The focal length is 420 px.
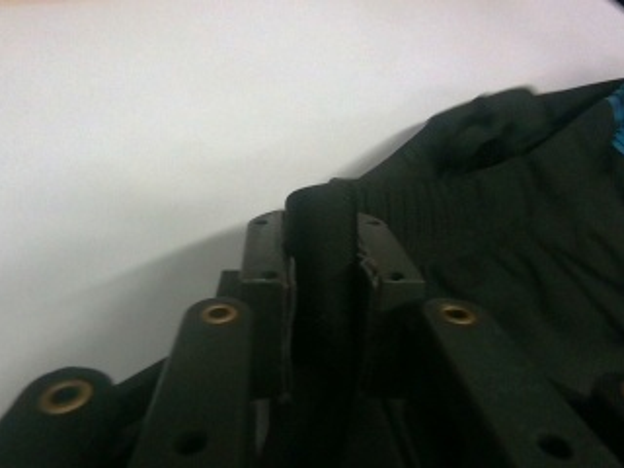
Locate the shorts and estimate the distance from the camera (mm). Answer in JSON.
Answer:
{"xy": [543, 254], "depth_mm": 184}

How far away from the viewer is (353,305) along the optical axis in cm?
8.8

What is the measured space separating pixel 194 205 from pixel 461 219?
10.6cm

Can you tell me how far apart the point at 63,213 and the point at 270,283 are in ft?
0.251

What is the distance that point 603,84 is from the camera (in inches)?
9.68

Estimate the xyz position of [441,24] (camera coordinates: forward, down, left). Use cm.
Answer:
(28.2, -13.6, -8.3)

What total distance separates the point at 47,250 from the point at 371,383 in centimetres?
9.1

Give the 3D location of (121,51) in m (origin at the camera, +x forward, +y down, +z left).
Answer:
(0.161, -0.072, 0.075)

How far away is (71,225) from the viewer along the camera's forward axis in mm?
115

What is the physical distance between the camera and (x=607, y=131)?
232 mm

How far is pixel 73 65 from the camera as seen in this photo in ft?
0.486

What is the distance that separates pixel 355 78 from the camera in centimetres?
21.0

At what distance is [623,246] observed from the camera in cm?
20.1

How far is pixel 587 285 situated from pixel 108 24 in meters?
0.224

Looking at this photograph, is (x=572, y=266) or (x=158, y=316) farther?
(x=572, y=266)

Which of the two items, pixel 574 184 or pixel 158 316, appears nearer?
pixel 158 316

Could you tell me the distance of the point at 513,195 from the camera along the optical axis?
191 mm

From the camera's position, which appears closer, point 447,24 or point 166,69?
point 166,69
